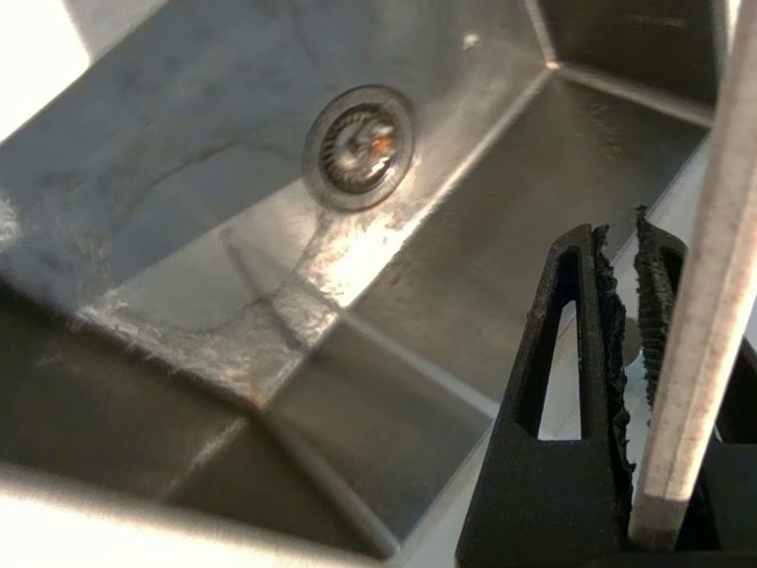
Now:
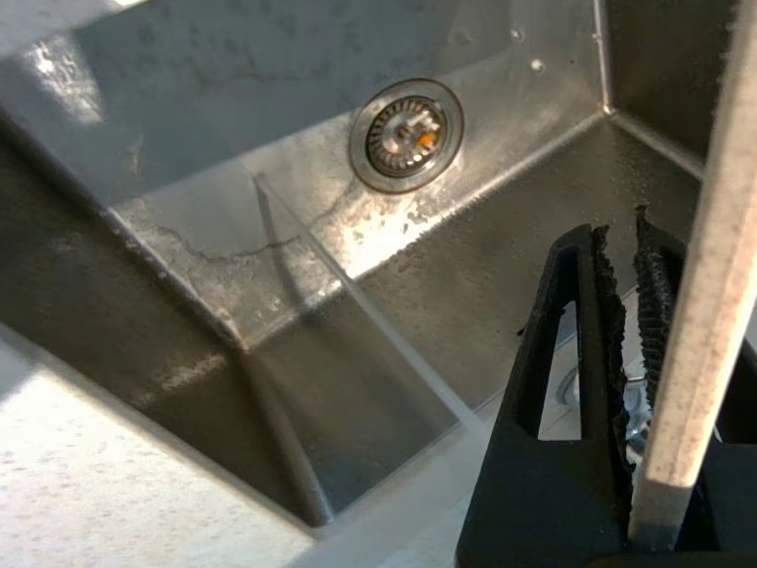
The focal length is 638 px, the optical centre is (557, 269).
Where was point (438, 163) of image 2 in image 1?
[399, 165]
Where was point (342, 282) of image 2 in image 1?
[338, 313]
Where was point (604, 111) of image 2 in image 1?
[550, 68]
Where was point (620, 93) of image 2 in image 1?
[562, 46]
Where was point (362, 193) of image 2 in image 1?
[333, 218]
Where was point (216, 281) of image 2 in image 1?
[213, 350]
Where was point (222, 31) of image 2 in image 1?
[140, 95]
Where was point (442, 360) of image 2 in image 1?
[461, 363]
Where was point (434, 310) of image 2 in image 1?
[438, 315]
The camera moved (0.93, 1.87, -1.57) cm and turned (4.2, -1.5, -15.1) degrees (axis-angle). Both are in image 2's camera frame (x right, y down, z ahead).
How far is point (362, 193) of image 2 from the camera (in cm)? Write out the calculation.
In image 1: (333, 218)
Lens distortion: small
With the camera's turn undone = (333, 218) rotated by (-4.2, 1.5, 15.1) degrees = (367, 211)
Disparity in y = 211 - 193 = 18 px
Pixels from centre = 211 - 269 = -58 px
Depth = (focal length × move down - pixels from centre × move ahead) / disparity = (638 × 1.87 - (-58) × (-1.57)) / 18 = (1193.06 - 91.06) / 18 = 1102 / 18 = 61.2 cm
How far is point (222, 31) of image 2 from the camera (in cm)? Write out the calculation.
In image 1: (140, 95)
Lens distortion: small
With the camera's turn undone = (140, 95) rotated by (-4.2, 1.5, 15.1) degrees = (223, 50)
Disparity in y = 50 - 31 = 19 px
Pixels from centre = 50 - 269 = -219 px
Depth = (focal length × move down - pixels from centre × move ahead) / disparity = (638 × 1.87 - (-219) × (-1.57)) / 19 = (1193.06 - 343.83) / 19 = 849.23 / 19 = 44.7 cm
